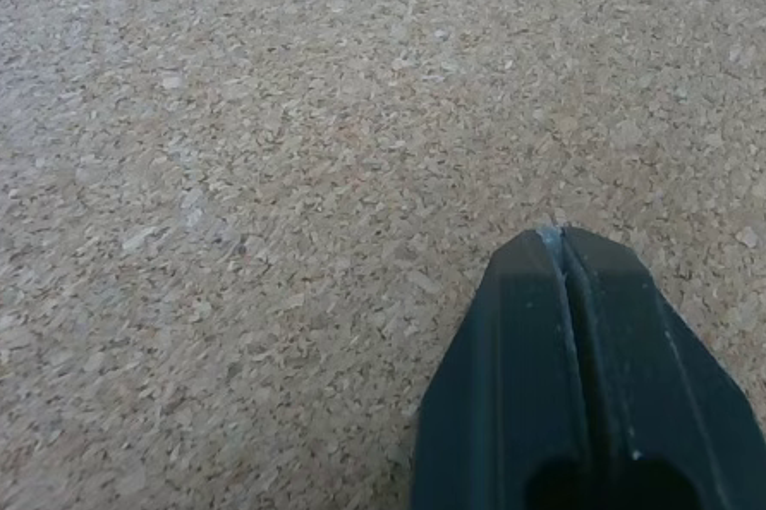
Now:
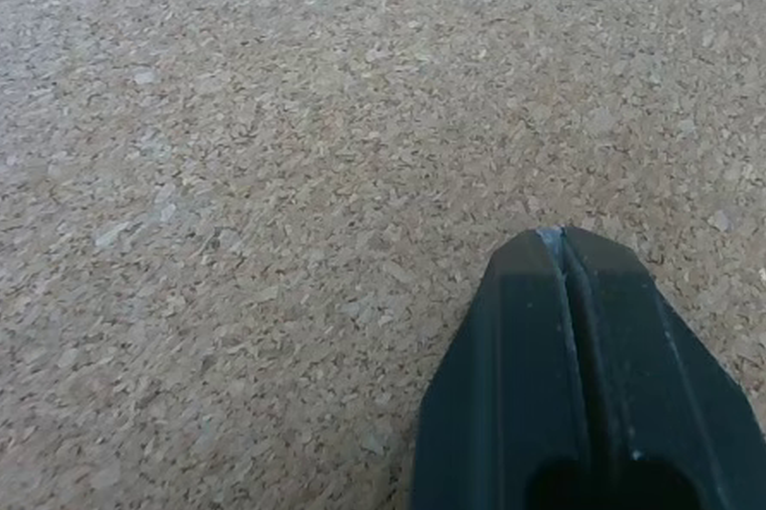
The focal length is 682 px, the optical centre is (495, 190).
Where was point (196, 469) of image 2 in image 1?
[221, 477]
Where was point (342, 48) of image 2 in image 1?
[368, 57]
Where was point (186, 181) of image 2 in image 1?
[212, 186]
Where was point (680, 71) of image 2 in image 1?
[707, 85]
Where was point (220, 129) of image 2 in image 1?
[247, 135]
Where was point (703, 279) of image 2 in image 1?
[731, 295]
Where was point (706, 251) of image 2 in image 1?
[735, 267]
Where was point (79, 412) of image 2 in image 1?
[105, 417]
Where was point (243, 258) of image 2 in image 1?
[269, 265]
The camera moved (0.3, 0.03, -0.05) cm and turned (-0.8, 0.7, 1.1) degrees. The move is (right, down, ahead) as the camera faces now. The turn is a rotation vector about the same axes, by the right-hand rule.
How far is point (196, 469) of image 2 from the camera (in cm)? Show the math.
Match in image 1: (221, 477)
Lens distortion: small
With the camera's turn undone = (221, 477) rotated by (0.8, -0.7, -1.1) degrees = (218, 473)
Parallax in x = 218 - 196 = 22 px
Pixels from centre = 218 - 495 = -277 px
Depth = (focal length × move right - pixels from centre × move ahead) / parallax = (682 × 0.3 - (-277) × (-0.05)) / 22 = (204.6 - 13.85) / 22 = 190.75 / 22 = 8.7 cm
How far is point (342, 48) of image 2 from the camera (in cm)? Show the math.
Match in image 1: (368, 57)
Lens distortion: small
With the camera's turn undone = (368, 57) rotated by (0.8, -0.7, -1.1) degrees = (356, 49)
Parallax in x = 356 - 342 = 14 px
Pixels from centre = 356 - 495 = -139 px
Depth = (focal length × move right - pixels from centre × move ahead) / parallax = (682 × 0.3 - (-139) × (-0.05)) / 14 = (204.6 - 6.95) / 14 = 197.65 / 14 = 14.1 cm
